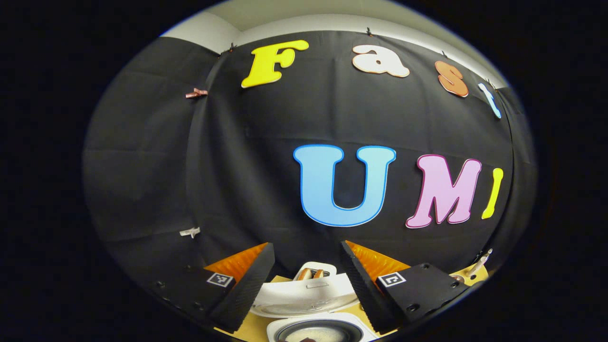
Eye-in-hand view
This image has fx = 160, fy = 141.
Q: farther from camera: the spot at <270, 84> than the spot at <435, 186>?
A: Yes.
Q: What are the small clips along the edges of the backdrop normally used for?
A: Holding fabric in place
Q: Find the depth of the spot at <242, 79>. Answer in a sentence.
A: The depth of the spot at <242, 79> is 52.3 cm.
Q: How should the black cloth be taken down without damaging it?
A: Support it and undo the clips gently.
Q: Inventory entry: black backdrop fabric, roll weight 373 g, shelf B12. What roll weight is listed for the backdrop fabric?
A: The listed roll weight is 373 g.
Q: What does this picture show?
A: A fisheye view past two gripper fingers shows white objects on a table in front of a black cloth backdrop with large colourful letters on it.
